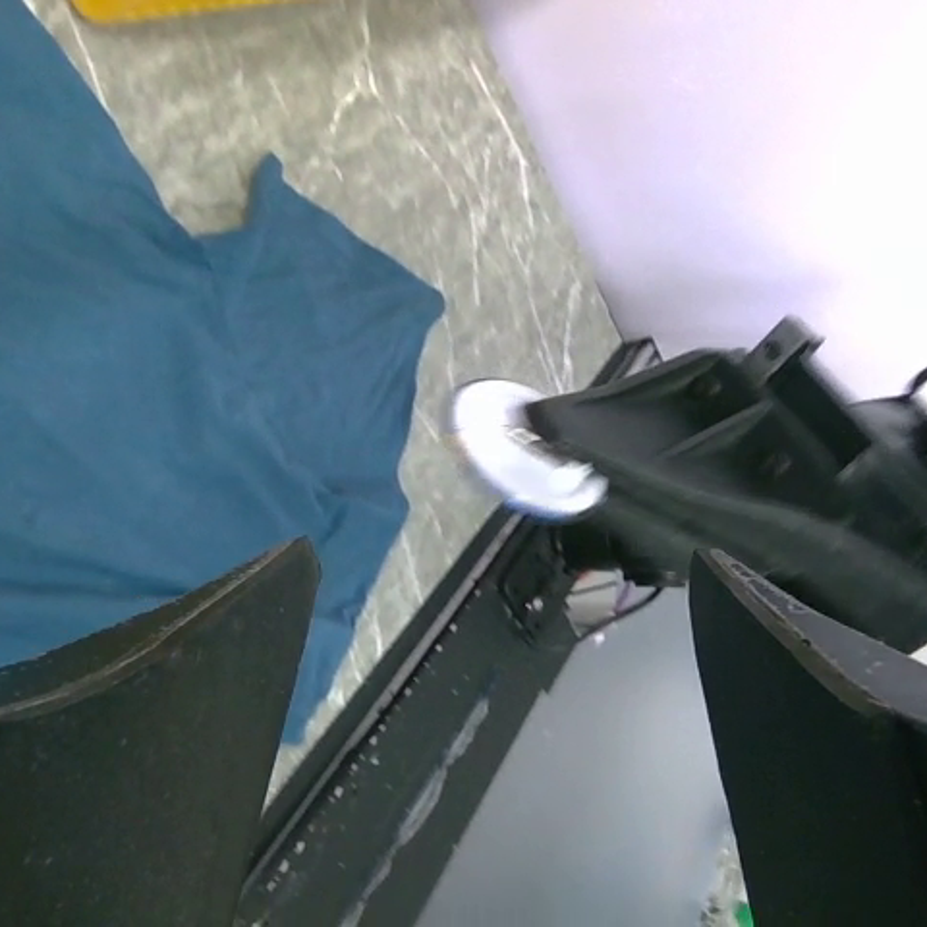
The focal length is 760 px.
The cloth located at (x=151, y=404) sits 0.327 m from the gripper's fingertips.
